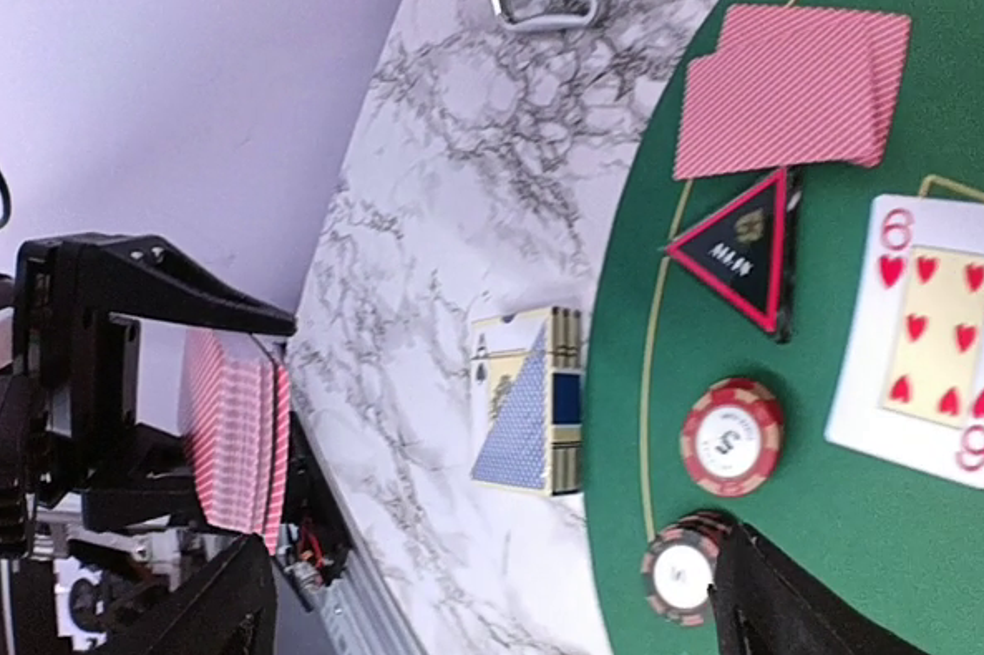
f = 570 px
Prompt: Is more or less of the card @ x=933, y=360 found on the photo's right half than on its left half?
Response: more

Prompt: If an object at the centre and the card @ x=933, y=360 were listed from left to right, would the card @ x=933, y=360 be listed before or after the centre object?
Response: after

